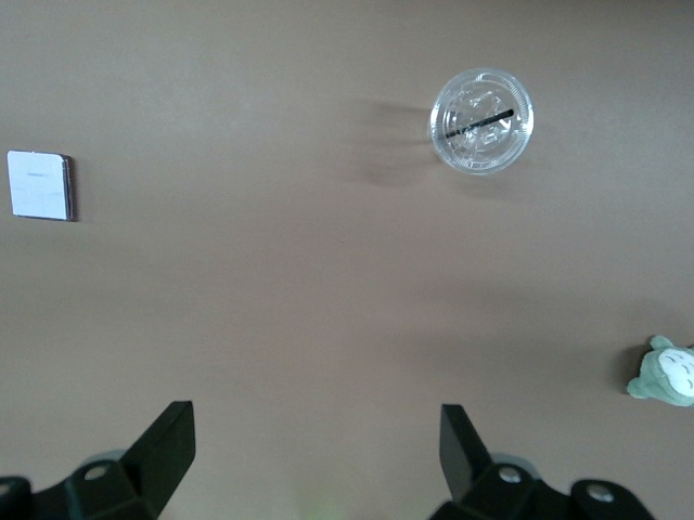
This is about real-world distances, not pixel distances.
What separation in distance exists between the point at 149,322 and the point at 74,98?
0.314m

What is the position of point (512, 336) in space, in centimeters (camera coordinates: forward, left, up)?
(59.4, -23.1, -10.6)

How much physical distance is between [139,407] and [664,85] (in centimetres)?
84.6

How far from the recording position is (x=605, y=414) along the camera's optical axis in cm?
61.6

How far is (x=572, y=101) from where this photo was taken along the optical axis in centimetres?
52.7

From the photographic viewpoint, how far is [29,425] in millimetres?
640

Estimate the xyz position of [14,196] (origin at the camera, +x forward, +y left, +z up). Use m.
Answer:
(0.555, 0.448, 0.087)

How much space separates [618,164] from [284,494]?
0.680m

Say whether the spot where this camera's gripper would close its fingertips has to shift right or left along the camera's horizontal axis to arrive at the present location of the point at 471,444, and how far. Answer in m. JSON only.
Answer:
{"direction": "right", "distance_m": 0.045}

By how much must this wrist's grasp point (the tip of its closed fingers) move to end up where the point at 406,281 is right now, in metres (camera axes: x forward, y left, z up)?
(0.417, -0.088, 0.033)

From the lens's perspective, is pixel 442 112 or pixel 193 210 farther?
pixel 193 210

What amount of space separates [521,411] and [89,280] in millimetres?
653

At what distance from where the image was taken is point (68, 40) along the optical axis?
0.525 metres

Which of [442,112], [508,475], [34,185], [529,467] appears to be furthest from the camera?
[529,467]

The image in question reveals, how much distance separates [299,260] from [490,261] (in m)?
0.261

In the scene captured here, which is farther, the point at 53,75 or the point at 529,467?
the point at 529,467

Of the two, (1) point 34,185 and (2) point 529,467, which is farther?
(2) point 529,467

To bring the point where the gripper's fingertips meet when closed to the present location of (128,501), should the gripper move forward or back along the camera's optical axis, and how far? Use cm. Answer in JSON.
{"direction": "back", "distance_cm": 6.8}

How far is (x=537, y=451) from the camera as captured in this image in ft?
2.071

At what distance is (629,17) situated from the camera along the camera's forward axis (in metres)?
0.506

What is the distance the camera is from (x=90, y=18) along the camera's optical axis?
1.702 ft

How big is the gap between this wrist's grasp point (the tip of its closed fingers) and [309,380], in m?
0.468

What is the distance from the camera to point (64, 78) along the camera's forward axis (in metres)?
0.534

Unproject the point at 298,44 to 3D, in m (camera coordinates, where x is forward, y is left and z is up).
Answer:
(0.519, 0.064, 0.270)

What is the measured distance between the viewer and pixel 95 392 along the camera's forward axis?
2.054 ft

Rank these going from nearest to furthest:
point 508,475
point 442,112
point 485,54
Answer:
point 508,475
point 442,112
point 485,54

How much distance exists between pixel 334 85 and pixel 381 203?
16.1 cm
